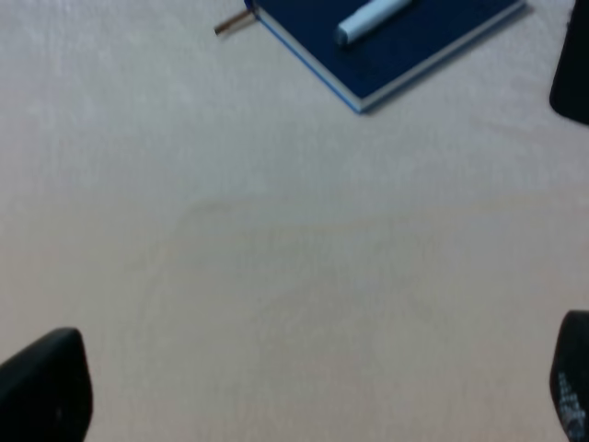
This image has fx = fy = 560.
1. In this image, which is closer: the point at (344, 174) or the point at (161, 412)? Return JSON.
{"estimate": "point at (161, 412)"}
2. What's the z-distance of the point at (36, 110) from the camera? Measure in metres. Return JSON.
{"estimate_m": 0.433}
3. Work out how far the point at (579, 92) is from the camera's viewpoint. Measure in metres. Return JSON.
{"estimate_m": 0.465}
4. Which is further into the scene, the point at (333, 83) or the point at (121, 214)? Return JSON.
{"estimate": "point at (333, 83)"}
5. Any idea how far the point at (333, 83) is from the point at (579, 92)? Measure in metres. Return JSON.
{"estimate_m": 0.203}
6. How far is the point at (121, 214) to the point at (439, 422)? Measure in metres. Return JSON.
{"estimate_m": 0.248}
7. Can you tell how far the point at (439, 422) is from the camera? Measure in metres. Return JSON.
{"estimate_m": 0.335}
